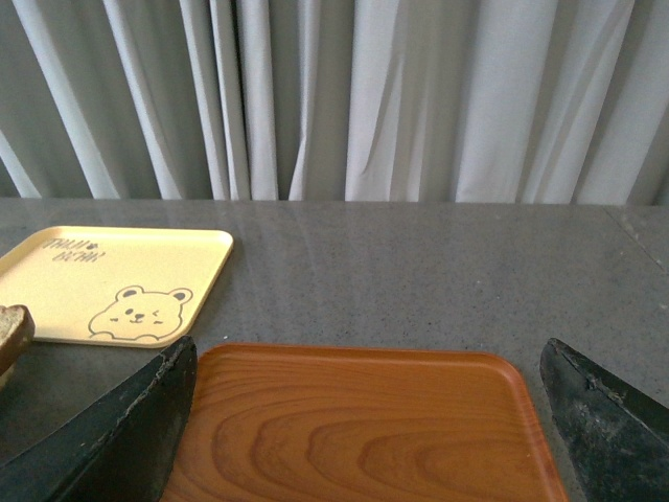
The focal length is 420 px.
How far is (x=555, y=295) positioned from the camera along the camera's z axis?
49.0 cm

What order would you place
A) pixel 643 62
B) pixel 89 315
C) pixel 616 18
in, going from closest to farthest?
1. pixel 89 315
2. pixel 616 18
3. pixel 643 62

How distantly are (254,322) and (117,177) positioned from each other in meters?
0.446

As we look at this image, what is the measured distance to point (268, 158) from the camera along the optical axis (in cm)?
66.7

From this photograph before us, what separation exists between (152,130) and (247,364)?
0.442 meters

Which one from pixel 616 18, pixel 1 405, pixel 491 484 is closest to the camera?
pixel 491 484

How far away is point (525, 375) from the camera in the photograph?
0.392 meters

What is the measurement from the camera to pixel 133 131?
0.690m

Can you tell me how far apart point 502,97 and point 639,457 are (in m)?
0.588

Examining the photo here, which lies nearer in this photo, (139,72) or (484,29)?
(484,29)

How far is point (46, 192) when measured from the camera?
748mm

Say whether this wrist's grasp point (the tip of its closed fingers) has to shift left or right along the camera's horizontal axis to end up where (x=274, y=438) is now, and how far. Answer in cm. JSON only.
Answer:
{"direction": "left", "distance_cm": 5.7}

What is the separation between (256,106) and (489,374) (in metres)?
0.481

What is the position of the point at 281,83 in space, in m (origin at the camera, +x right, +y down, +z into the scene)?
(-0.078, -0.256, 0.613)

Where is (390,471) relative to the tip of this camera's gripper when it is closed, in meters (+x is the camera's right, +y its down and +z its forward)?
(0.034, 0.140, 0.213)

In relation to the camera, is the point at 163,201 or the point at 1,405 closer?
the point at 1,405

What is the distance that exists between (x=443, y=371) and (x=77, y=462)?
14.51 inches

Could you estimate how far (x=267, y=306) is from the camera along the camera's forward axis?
1.579 ft

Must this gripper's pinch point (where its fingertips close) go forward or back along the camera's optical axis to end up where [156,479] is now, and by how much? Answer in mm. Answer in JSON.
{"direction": "back", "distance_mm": 19}

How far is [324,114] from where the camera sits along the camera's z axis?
2.083 ft

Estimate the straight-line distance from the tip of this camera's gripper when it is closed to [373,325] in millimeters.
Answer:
358

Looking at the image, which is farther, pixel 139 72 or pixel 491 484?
pixel 139 72

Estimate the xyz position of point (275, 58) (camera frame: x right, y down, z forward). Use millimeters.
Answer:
(-85, -284, 592)

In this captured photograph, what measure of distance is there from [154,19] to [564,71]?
574 millimetres

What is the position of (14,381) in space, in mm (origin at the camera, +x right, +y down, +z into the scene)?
(-310, 121, 398)

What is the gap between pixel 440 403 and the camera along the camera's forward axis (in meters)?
0.364

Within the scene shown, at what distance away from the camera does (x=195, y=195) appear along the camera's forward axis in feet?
2.455
